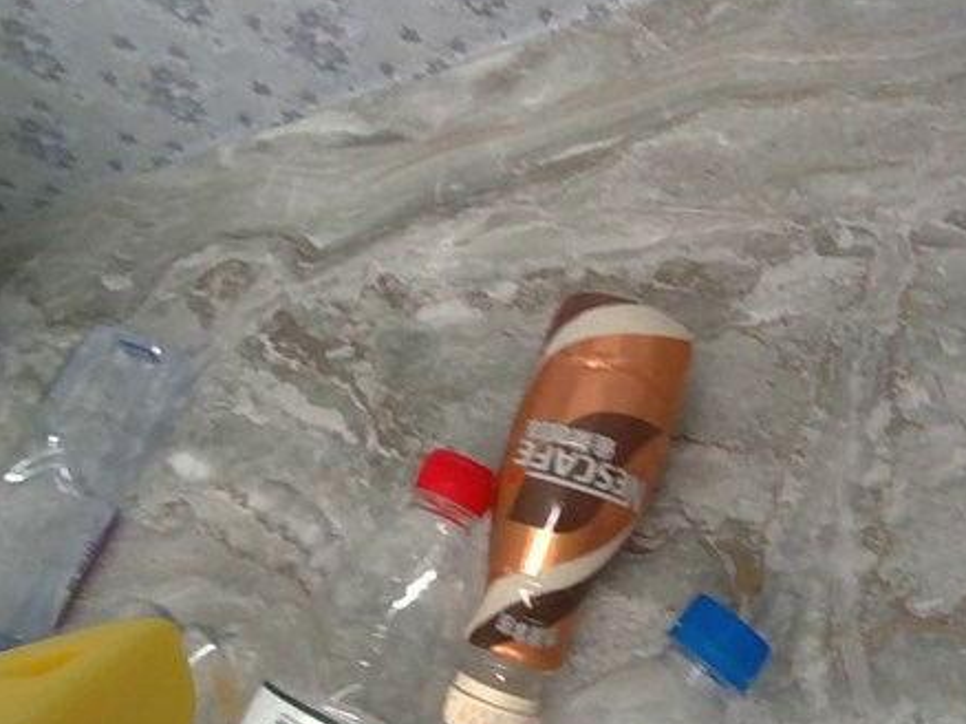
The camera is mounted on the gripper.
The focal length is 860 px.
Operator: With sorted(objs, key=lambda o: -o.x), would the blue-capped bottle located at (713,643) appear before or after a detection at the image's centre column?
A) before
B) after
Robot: A
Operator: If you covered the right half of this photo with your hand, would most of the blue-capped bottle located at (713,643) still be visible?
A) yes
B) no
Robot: B
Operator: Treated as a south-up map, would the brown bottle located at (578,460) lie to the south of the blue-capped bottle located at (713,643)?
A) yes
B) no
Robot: A
